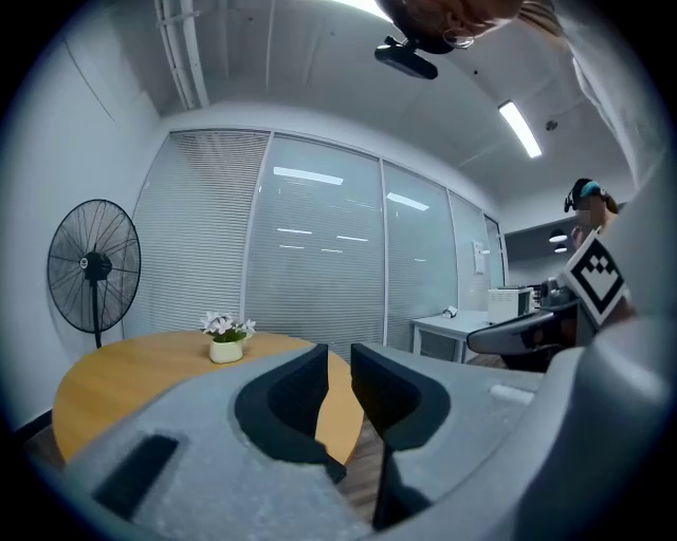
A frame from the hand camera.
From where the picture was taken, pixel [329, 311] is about 1.15m away.
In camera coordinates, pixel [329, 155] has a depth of 1.31m.
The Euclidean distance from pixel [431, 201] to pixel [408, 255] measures 0.84m.
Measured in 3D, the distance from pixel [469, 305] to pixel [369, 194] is 1.94m.
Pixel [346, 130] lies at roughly 1.41m from the camera.
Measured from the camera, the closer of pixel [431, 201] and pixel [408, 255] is pixel [408, 255].
